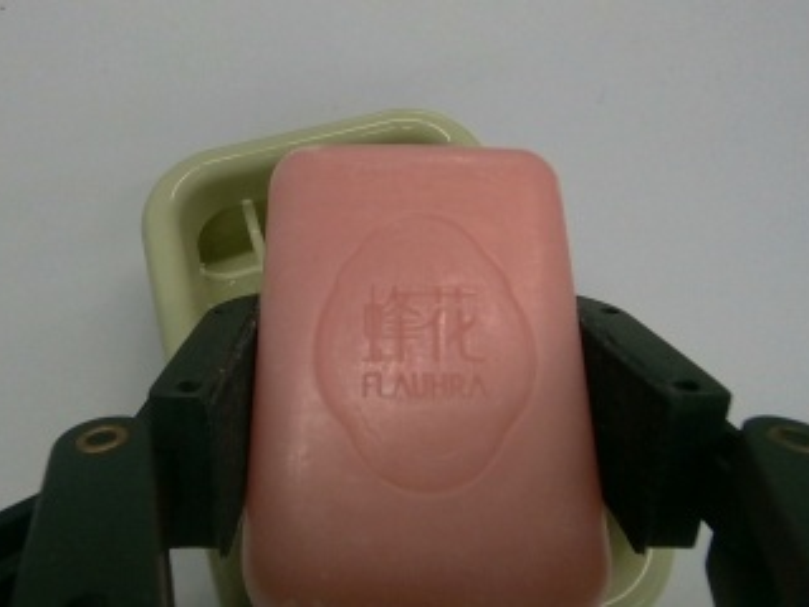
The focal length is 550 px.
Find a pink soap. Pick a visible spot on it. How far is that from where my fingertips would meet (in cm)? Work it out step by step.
Where the fingertips would meet: pixel (398, 340), depth ≈ 11.4 cm
Pink soap: pixel (423, 494), depth ≈ 7.1 cm
Forward = object depth − fingertip depth = 7.1 − 11.4 = -4.3 cm
Right of the fingertips ≈ 0.0 cm
Down from the fingertips ≈ 1.7 cm
Total distance = √(forward² + right² + down²) = √((-4.3)² + 0.0² + 1.7²) = 4.6 cm
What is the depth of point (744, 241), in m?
0.17
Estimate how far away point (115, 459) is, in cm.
6.1
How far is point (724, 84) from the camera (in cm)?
19.4
